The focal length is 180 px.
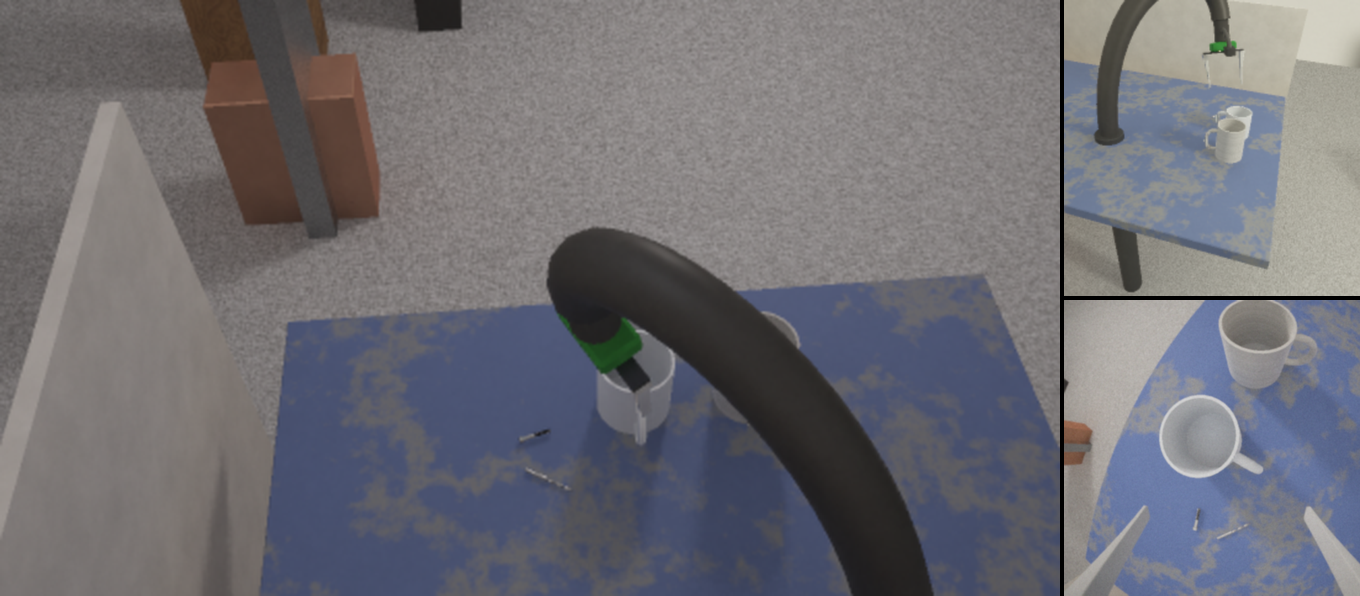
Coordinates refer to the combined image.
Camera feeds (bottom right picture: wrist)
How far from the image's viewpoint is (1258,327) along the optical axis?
21.2 cm

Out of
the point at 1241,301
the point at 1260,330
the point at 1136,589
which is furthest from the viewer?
the point at 1136,589

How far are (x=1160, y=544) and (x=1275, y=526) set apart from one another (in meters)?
0.199

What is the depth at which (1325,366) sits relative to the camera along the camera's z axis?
23.6 cm

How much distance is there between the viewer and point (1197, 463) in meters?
0.263

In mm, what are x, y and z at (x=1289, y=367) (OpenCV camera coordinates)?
(119, -127, 248)

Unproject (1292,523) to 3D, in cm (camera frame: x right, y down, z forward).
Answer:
(12.2, 11.7, 24.3)

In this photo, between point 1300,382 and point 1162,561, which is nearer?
point 1300,382

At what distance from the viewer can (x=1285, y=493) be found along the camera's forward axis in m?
0.247

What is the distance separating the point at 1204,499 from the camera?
0.269m

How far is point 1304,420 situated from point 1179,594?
39.5 centimetres

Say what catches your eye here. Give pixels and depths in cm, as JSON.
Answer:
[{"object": "mug", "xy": [1202, 438], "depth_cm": 26.7}, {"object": "bolt", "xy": [1196, 520], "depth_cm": 26.5}]

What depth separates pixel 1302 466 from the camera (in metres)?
0.242

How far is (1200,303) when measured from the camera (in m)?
1.174

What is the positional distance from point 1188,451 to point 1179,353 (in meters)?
0.170

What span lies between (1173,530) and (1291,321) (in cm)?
33.9

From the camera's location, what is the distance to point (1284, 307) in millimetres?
149

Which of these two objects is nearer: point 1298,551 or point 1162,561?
point 1298,551
